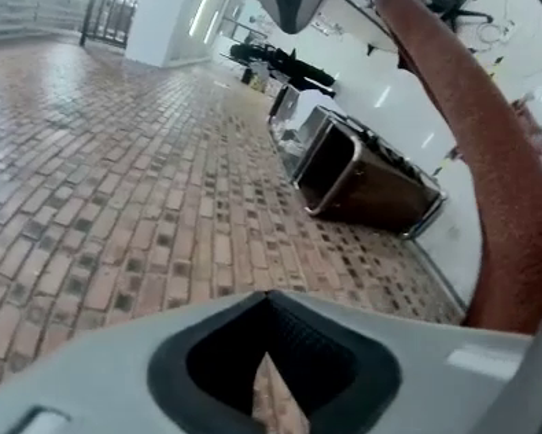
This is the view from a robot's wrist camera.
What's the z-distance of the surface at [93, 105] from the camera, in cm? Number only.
89.7
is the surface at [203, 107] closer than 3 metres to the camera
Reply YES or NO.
YES
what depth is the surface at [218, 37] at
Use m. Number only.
4.053
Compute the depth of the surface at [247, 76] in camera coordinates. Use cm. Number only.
455.2
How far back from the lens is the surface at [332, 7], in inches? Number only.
56.1
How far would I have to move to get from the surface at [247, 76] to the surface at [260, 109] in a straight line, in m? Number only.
2.846
